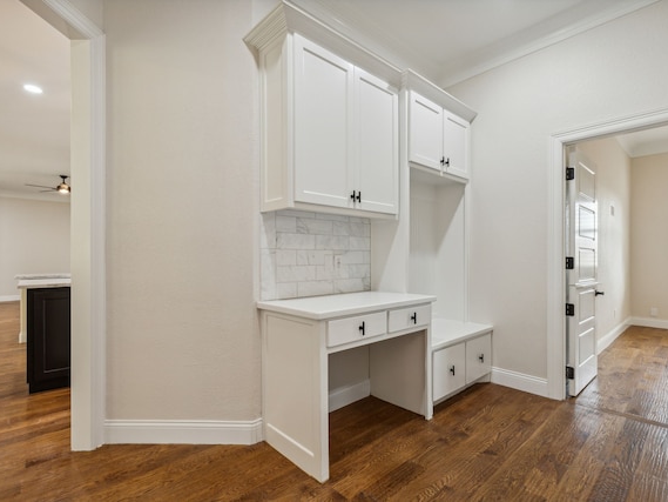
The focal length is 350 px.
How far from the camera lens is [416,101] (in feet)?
9.05

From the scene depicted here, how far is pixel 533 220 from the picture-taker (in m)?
2.93

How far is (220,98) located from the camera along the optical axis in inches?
86.2

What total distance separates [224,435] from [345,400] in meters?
0.94

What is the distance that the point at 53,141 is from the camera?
522 cm

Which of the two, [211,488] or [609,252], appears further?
[609,252]

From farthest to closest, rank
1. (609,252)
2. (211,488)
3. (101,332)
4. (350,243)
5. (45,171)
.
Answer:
1. (45,171)
2. (609,252)
3. (350,243)
4. (101,332)
5. (211,488)

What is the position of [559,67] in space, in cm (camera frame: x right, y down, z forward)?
(183, -149, 280)

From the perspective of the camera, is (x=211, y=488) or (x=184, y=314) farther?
(x=184, y=314)

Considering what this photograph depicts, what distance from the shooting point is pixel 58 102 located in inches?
155

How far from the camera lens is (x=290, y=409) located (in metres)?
2.02

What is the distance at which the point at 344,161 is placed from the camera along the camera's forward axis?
2.28 m

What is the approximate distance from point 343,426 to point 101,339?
164 cm

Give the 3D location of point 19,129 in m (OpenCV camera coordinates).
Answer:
(-4.16, -1.60, 4.75)

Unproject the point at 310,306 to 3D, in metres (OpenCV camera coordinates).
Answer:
(-0.13, 0.32, 2.02)

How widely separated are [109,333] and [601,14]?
406 cm

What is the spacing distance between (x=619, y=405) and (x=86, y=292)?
3.87 metres

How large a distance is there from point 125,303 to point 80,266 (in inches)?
13.1

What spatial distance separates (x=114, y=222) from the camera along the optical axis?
2200 mm

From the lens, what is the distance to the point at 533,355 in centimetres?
293

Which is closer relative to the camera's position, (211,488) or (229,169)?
(211,488)

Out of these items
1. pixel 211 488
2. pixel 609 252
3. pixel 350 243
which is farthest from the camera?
pixel 609 252

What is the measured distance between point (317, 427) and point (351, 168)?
1554 mm
